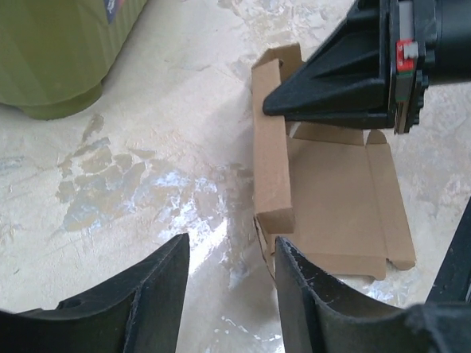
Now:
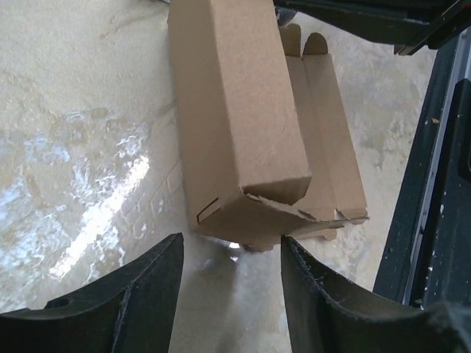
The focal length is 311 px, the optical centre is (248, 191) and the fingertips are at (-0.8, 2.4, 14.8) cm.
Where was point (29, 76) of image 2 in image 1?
[200, 144]
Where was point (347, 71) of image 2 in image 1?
[408, 143]
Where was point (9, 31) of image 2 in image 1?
[193, 121]
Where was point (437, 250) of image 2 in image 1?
out of view
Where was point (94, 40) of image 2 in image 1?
[234, 124]
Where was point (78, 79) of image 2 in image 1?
[225, 146]
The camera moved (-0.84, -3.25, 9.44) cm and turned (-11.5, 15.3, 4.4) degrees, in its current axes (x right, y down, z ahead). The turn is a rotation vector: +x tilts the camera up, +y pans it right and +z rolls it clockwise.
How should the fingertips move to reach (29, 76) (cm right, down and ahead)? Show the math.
In image 1: (200, 144)
Lens distortion: small
Without the rotation = (200, 144) rotated by (11.5, -15.3, -4.4) degrees = (97, 78)
Parallax in x = 97 − 29 = 68 px
Pixels from centre = 97 − 248 = -151 px
Depth = (focal length × move right − pixels from centre × move ahead) / parallax = (311 × (-0.84) − (-151) × 9.44) / 68 = (-261.24 − (-1425.44)) / 68 = 1164.2 / 68 = 17.1 cm
Right of the camera ≈ -12.2 cm
Down from the camera ≈ -6.5 cm
Offset = (right, down, depth) − fingertips = (-12.2, -6.5, 17.1) − (-0.8, 2.4, 14.8) = (-11.4, -8.9, 2.3) cm
Would the fingertips close on that exact spot? no
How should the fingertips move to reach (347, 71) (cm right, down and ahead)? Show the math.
In image 1: (408, 143)
Lens distortion: small
Without the rotation = (408, 143) rotated by (11.5, -15.3, -4.4) degrees = (313, 75)
Parallax in x = 313 − 347 = -34 px
Pixels from centre = 313 − 248 = 65 px
Depth = (focal length × move right − pixels from centre × move ahead) / parallax = (311 × (-0.84) − 65 × 9.44) / (-34) = (-261.24 − 613.6) / (-34) = -874.84 / (-34) = 25.7 cm
Right of the camera = (x − centre x) × depth / focal length = (347 − 248) × 25.7 / 311 = 8.2 cm
Down from the camera = (y − centre y) × depth / focal length = (71 − 191) × 25.7 / 311 = -9.9 cm
Offset = (right, down, depth) − fingertips = (8.2, -9.9, 25.7) − (-0.8, 2.4, 14.8) = (9.0, -12.3, 10.9) cm
Would the fingertips close on that exact spot? no
